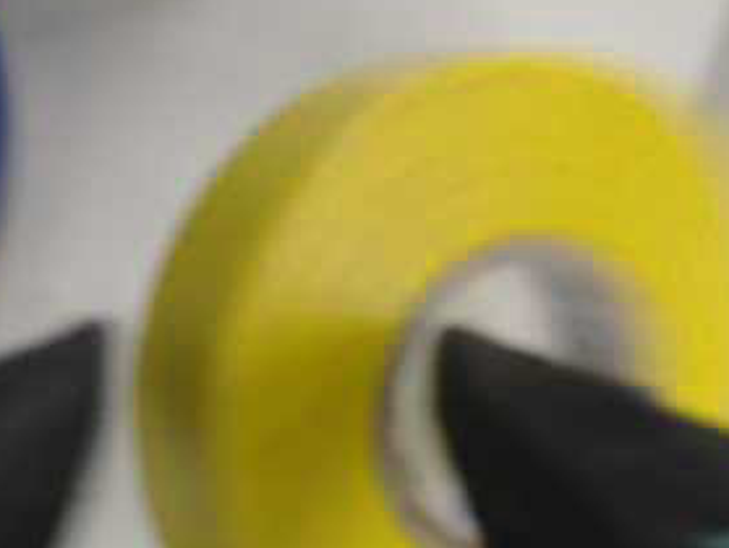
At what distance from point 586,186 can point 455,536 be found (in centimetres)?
3.5

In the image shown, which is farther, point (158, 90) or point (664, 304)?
point (158, 90)

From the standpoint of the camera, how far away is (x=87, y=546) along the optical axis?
217 millimetres

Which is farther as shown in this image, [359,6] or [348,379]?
[359,6]

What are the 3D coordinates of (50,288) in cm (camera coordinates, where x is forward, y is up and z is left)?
(21.7, -0.2, 4.1)

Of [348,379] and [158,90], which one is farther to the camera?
[158,90]

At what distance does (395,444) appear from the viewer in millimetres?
151

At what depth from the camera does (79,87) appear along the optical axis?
219 mm

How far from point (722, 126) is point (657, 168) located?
3.05 inches

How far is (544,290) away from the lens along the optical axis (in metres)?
0.158

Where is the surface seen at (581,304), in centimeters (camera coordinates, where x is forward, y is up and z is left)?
(15.9, -0.3, -2.0)

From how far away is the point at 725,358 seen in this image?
0.537 feet

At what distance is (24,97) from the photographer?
0.712ft

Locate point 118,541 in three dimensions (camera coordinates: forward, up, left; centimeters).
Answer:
(21.7, -3.5, 3.2)

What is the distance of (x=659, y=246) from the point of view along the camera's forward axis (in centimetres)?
16.0

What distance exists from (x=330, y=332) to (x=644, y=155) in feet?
0.116

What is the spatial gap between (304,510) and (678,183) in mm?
48

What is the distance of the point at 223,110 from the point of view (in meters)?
0.222

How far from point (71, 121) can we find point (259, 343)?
0.084m

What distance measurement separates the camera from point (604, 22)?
0.759 ft
